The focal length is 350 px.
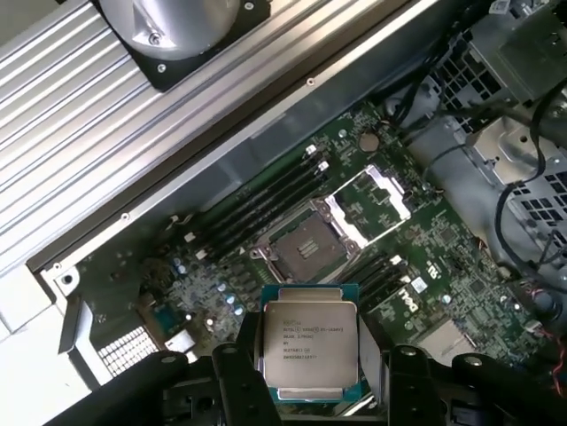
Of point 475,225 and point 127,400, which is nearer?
point 127,400

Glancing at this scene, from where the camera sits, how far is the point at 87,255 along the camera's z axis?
211 millimetres

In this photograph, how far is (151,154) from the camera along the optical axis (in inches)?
15.17

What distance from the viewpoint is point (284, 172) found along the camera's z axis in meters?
0.355

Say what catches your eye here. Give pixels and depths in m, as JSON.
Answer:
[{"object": "open socket", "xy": [306, 248], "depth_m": 0.350}, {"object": "green board", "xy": [461, 265], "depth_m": 0.345}, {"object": "cpu", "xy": [311, 342], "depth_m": 0.154}]

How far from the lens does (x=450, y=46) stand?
30.5 cm

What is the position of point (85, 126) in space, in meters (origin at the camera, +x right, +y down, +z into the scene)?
(-0.222, -0.101, 0.388)

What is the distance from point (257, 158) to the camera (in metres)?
0.309

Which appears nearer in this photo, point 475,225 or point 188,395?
point 188,395

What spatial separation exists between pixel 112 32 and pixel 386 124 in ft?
1.057

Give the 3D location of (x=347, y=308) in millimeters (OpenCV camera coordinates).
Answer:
(28, 41, 156)

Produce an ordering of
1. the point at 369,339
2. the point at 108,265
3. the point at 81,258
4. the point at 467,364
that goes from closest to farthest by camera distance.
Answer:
the point at 467,364 → the point at 369,339 → the point at 81,258 → the point at 108,265

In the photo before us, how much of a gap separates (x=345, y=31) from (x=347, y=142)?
0.153 metres

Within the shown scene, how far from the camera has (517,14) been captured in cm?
27.5

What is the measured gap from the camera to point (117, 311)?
0.265 m

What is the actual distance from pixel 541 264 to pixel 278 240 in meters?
0.257

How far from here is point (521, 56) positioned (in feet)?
0.905

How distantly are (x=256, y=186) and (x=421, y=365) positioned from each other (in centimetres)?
27.3
